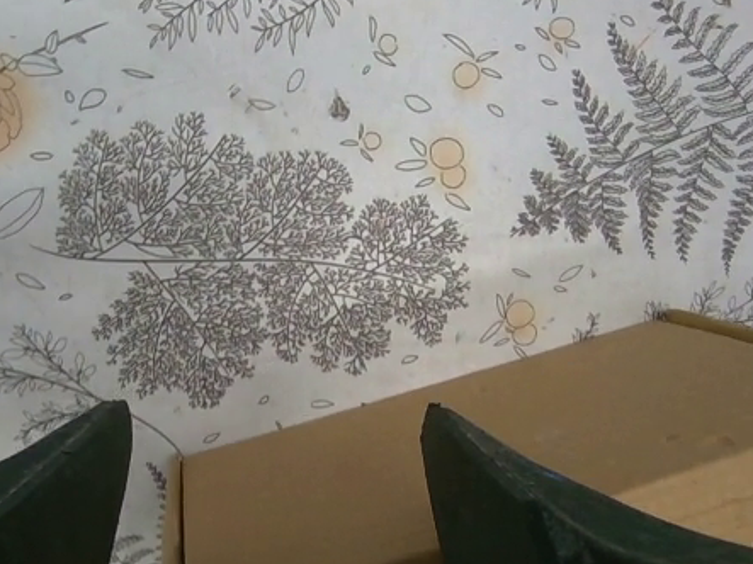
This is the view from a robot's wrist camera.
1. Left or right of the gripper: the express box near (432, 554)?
Right.
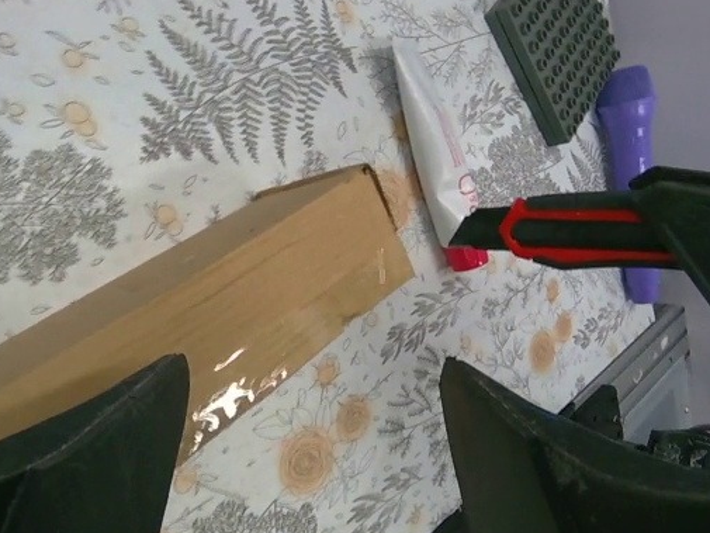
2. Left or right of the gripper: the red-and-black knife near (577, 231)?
Right.
